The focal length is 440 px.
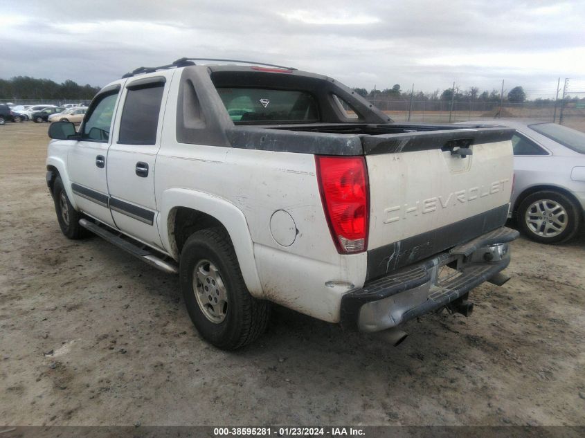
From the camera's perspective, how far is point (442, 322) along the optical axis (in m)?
3.57

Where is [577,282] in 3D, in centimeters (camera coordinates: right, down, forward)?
(278, 62, 434)

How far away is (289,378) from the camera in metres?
2.85

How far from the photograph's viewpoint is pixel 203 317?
3195 mm

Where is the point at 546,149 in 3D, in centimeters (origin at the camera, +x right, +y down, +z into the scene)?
(321, -87, 559)

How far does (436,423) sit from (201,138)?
88.1 inches

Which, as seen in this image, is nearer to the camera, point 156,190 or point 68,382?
point 68,382

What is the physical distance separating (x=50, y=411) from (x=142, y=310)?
4.26ft

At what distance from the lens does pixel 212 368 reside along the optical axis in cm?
294

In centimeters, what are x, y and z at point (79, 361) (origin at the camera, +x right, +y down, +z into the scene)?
(-145, 97, 302)

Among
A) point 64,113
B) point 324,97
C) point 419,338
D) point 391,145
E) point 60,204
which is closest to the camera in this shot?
point 391,145

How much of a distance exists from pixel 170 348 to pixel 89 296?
132cm

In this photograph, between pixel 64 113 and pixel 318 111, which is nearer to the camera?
pixel 318 111

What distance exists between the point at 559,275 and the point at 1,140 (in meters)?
24.5

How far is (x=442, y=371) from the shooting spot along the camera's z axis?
2.90m

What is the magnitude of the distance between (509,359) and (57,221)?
20.9 ft

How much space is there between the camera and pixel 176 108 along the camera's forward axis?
10.6 feet

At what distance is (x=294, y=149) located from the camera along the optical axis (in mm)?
2332

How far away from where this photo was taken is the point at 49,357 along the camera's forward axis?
3.07 metres

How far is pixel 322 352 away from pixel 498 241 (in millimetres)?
1469

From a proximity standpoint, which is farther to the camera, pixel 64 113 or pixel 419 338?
pixel 64 113

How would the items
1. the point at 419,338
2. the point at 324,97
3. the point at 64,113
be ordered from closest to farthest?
the point at 419,338 < the point at 324,97 < the point at 64,113

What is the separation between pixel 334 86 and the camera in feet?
13.9
